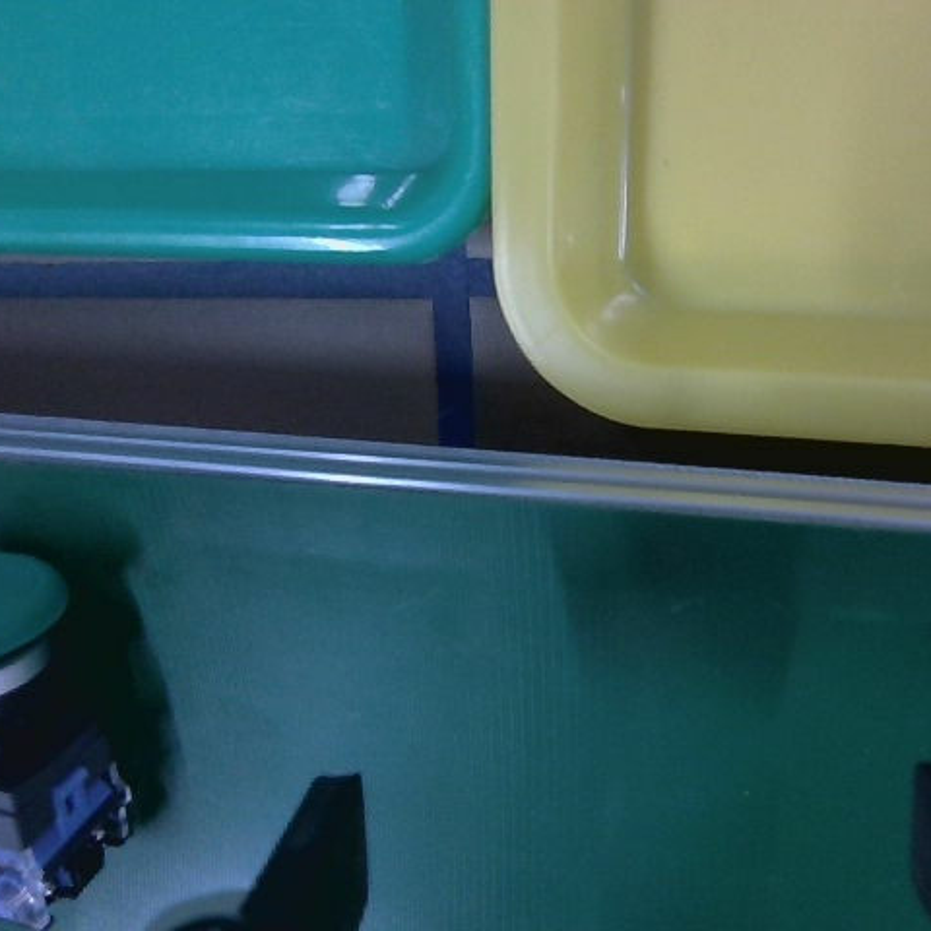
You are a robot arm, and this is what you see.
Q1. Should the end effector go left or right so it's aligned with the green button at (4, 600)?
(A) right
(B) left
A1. B

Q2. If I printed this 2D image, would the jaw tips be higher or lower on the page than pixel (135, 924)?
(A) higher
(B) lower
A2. A

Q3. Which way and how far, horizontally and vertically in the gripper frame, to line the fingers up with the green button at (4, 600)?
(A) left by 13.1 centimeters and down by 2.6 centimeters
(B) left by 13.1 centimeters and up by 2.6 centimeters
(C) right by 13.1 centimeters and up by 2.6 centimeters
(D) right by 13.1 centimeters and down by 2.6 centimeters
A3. B

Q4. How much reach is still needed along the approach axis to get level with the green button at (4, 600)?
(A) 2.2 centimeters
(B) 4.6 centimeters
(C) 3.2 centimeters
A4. C

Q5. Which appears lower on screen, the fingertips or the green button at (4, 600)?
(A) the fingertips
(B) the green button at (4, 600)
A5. A

